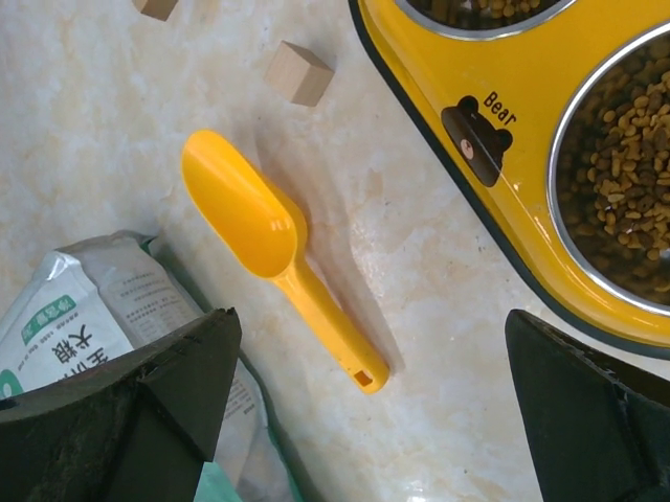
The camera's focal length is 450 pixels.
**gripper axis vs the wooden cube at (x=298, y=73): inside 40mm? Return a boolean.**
False

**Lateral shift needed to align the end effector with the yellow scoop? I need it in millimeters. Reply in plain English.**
The TCP must translate sideways to align with the yellow scoop, by 92mm to the left.

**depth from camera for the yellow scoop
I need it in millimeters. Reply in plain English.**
From the viewpoint of this photo, the yellow scoop is 347mm away.

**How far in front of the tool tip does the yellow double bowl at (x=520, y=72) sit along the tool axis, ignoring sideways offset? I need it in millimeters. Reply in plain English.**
The gripper's remaining advance to be level with the yellow double bowl is 137mm.

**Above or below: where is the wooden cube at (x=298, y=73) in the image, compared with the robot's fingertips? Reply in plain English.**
The wooden cube at (x=298, y=73) appears above the robot's fingertips in the image.

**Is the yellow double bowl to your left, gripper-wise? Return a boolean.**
False

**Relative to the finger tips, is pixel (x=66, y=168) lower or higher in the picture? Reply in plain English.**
In the picture, pixel (x=66, y=168) appears higher than the finger tips.

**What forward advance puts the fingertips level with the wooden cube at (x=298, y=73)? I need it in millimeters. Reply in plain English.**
Along the tool axis, the wooden cube at (x=298, y=73) sits beyond the tool tip by 209mm.

